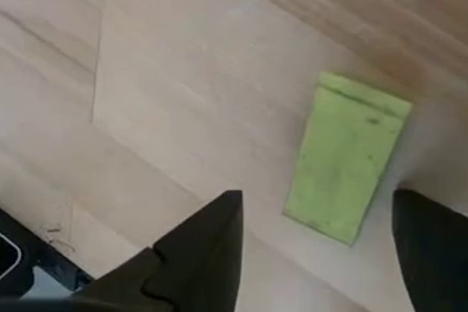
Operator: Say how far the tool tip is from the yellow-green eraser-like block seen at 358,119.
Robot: About 2.4 centimeters.
